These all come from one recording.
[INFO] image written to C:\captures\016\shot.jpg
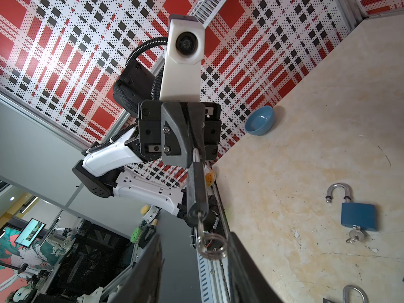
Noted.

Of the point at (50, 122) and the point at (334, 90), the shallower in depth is the point at (334, 90).
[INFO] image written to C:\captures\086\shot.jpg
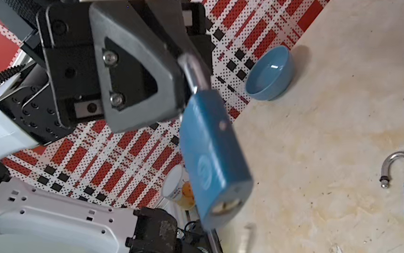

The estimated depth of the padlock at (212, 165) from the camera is 9.7cm.
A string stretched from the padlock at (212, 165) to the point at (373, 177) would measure 35.3cm.
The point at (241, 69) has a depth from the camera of 76.4cm.
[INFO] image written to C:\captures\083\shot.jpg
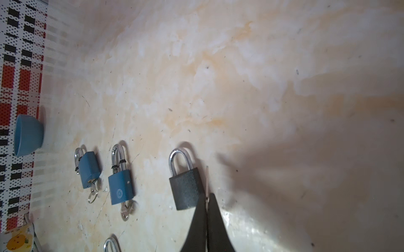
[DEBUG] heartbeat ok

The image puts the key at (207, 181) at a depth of 12.2cm.
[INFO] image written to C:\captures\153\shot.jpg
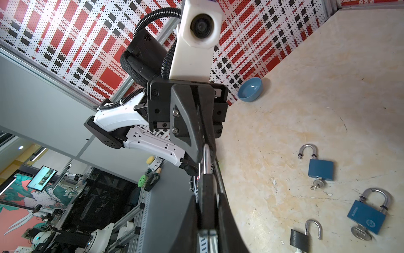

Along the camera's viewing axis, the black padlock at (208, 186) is 8.7cm out.
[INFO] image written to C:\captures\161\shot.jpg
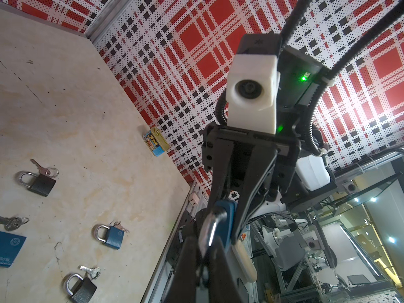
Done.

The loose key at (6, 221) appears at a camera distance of 25.9cm.
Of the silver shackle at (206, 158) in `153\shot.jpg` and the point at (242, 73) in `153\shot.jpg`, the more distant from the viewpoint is the point at (242, 73) in `153\shot.jpg`.
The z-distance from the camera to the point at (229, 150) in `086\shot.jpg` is 9.6cm.
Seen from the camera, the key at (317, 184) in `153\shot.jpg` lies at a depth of 32.1cm.
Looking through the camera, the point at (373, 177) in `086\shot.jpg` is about 37.7cm away.
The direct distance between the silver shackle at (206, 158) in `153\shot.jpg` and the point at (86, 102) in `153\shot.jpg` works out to 78.4cm.
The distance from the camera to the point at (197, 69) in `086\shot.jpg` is 12.6cm.
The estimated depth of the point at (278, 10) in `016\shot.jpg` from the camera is 59.6cm.
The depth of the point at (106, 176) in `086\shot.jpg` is 79.5cm.
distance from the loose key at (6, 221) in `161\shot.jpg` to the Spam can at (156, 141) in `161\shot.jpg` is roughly 43.0cm
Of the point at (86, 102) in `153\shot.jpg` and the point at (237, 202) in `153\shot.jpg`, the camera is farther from the point at (86, 102) in `153\shot.jpg`.
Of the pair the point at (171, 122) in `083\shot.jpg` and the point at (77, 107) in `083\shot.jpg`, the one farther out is the point at (77, 107) in `083\shot.jpg`.
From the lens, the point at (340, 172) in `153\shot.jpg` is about 31.0cm away.
